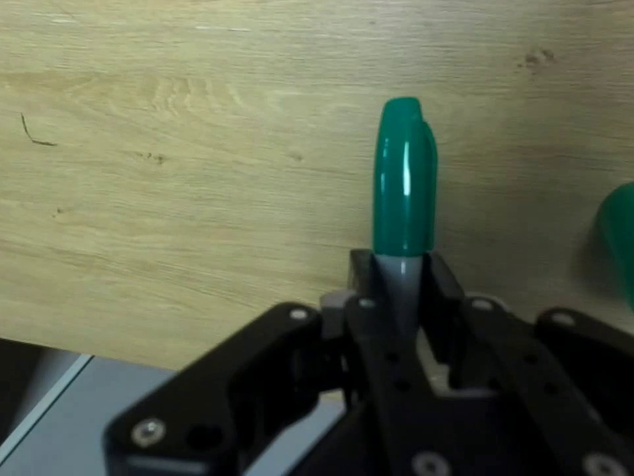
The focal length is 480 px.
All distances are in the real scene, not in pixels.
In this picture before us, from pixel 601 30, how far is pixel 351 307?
0.298 meters

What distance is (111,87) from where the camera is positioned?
1.308ft

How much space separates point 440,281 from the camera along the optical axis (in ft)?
0.484

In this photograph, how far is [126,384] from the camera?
1003mm

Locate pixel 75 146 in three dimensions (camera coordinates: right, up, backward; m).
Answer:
(-0.219, 0.083, -0.431)

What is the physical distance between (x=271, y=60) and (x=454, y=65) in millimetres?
133

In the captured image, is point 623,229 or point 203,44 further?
point 203,44

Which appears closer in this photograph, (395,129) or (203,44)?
(395,129)

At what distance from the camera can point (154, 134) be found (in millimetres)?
413

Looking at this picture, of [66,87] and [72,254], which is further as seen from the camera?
[72,254]

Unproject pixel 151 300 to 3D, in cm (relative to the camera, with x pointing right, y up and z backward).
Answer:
(-17.4, -6.6, -50.2)

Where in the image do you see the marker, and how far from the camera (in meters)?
(403, 181), 0.153 meters

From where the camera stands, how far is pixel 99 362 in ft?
3.474

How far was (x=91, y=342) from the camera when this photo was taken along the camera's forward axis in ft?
1.807

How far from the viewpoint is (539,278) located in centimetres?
40.5

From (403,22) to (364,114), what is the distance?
0.069 metres

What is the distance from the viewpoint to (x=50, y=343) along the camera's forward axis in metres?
0.566
